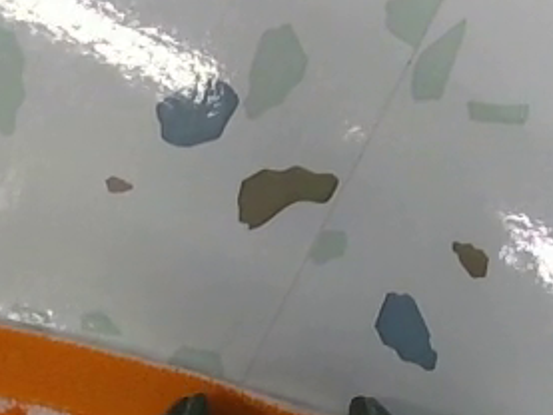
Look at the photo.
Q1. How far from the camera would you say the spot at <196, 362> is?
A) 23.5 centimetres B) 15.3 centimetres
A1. B

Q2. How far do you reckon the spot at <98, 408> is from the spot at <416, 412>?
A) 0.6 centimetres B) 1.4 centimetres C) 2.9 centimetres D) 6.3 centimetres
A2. D

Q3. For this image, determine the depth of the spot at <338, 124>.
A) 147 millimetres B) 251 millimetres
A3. A

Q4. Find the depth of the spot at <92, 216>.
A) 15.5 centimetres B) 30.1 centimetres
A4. A

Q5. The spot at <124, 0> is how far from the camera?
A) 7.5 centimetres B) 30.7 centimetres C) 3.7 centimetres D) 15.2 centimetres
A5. D

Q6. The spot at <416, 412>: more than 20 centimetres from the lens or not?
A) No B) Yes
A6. A

